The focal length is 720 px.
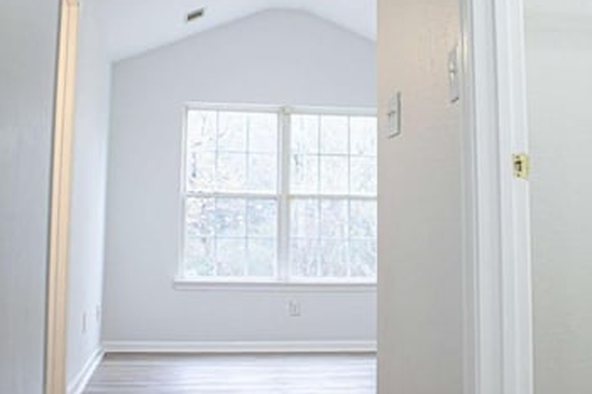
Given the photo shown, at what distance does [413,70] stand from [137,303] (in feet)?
13.9

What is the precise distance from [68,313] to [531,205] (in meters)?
2.43

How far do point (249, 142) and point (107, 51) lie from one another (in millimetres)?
1417

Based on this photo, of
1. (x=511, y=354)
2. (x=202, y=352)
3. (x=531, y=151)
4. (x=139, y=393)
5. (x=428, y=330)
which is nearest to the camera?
(x=511, y=354)

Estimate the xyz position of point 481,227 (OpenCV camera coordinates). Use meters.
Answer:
(0.41, 0.07, 1.59)

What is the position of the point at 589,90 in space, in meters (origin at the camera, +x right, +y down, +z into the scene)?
(0.99, -0.36, 2.40)

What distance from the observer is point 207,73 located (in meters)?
6.05

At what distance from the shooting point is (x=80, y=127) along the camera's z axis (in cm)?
397

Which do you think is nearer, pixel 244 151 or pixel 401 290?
pixel 401 290

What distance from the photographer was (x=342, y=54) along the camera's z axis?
621 centimetres

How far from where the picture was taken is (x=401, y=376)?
213 centimetres

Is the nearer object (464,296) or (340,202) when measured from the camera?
(464,296)

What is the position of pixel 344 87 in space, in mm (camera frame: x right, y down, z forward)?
(417, -952, 6190)

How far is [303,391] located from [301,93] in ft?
9.05

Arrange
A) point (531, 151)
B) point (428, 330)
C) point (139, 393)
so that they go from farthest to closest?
point (139, 393) > point (531, 151) > point (428, 330)

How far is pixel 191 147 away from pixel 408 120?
4140 mm

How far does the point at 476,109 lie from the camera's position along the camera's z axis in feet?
5.25

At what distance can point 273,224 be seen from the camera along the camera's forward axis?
20.0ft

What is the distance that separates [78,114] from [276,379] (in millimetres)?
2042

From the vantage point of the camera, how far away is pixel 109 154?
5852 mm

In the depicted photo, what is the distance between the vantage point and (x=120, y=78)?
5926 millimetres

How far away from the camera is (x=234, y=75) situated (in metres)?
6.08

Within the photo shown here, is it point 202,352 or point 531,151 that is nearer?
point 531,151
